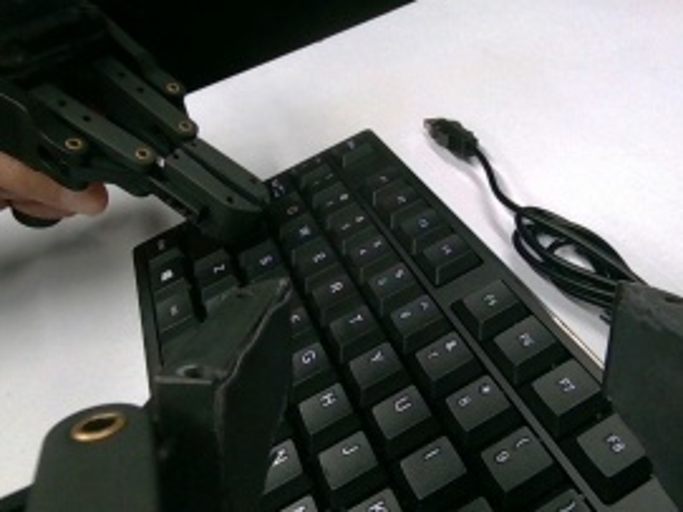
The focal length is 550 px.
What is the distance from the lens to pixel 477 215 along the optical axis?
23.3 centimetres

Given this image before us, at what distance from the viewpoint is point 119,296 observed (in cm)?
26.6

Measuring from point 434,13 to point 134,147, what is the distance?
28.0cm

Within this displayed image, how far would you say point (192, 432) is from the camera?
0.066 m

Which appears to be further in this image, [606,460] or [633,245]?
[633,245]

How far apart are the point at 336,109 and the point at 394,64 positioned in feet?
0.188

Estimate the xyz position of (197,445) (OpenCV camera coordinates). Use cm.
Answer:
(-1.7, 2.3, 6.6)

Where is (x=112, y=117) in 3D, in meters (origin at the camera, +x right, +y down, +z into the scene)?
(-0.097, -0.059, 0.246)

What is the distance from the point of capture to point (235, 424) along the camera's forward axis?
0.228 feet

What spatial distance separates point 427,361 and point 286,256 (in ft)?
0.285

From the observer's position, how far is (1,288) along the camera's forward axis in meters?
0.303

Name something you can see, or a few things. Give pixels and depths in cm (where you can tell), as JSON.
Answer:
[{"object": "coiled cable", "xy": [568, 261]}, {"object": "keyboard", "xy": [391, 351], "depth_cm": 16.7}]

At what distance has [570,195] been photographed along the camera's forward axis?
0.224 meters

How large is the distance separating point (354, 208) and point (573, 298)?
0.307 ft

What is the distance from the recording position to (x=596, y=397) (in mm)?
134

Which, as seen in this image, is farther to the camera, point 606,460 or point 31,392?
point 31,392

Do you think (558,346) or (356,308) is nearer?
(558,346)

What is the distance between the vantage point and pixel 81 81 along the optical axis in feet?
0.783
